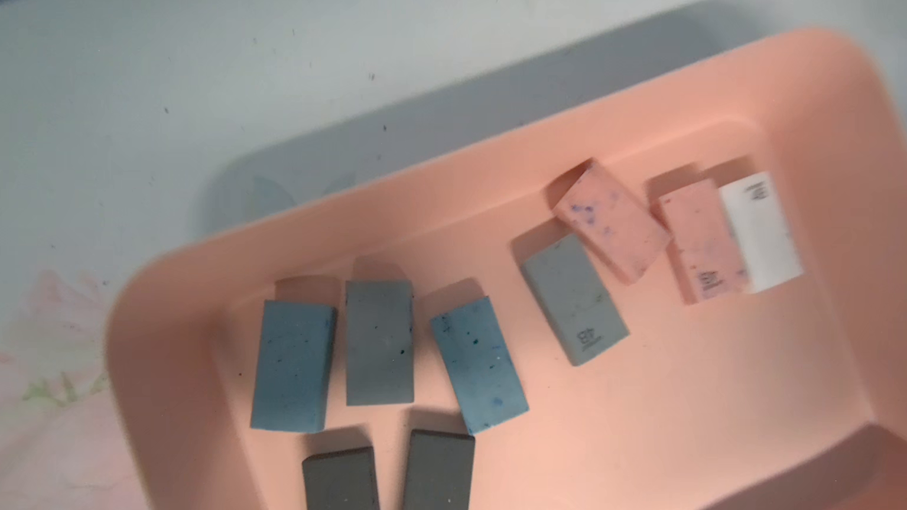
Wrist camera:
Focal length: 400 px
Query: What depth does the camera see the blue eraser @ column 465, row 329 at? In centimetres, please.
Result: about 15.6 centimetres
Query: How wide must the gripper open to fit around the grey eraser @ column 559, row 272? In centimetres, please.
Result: about 2.7 centimetres
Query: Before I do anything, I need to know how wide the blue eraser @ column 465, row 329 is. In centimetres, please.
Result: about 2.5 centimetres
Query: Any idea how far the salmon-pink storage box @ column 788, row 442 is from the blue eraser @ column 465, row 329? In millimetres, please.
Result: about 149 millimetres
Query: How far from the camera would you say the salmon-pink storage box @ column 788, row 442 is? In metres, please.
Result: about 0.172 metres
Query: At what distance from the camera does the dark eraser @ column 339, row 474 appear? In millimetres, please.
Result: about 147 millimetres
